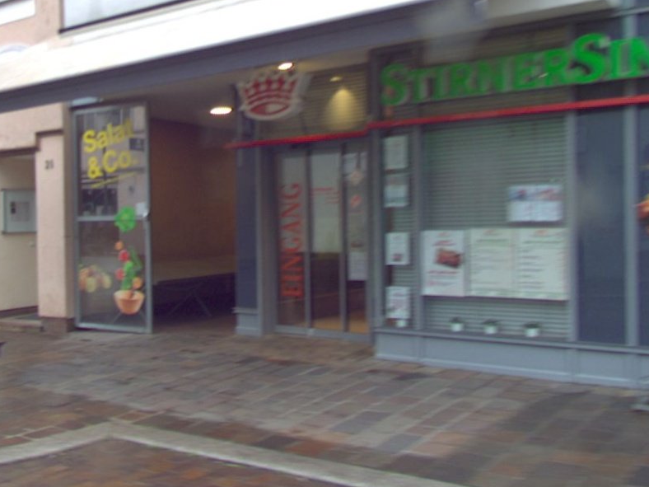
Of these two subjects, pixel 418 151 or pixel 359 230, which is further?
pixel 359 230

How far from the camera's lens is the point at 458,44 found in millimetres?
7993

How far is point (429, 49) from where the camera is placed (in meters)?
8.03

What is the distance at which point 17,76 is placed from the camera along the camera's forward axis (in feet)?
24.7

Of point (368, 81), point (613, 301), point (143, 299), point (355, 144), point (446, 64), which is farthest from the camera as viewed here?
point (143, 299)

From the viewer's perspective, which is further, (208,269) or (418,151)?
(208,269)

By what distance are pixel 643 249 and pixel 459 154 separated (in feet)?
5.91

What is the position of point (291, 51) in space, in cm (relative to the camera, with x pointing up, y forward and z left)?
(127, 564, 24)

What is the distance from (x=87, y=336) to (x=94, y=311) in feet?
2.93

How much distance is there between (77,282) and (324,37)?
6.66m

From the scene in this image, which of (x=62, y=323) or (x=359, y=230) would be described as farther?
(x=62, y=323)

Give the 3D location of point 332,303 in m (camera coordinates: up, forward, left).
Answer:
(-0.67, 9.53, -0.06)

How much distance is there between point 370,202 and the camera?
9.31 m

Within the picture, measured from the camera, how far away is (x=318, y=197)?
969cm

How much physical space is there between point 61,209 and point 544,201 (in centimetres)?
634

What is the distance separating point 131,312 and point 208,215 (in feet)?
8.72

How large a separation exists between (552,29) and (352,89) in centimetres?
242

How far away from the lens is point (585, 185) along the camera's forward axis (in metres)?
7.21

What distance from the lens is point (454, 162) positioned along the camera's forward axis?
807 cm

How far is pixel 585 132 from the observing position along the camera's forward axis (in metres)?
7.28

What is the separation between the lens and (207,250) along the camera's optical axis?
14.0m

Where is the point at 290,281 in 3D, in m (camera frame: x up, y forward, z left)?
(-0.44, 9.88, 0.43)

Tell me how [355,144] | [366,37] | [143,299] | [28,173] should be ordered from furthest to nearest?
1. [28,173]
2. [143,299]
3. [355,144]
4. [366,37]
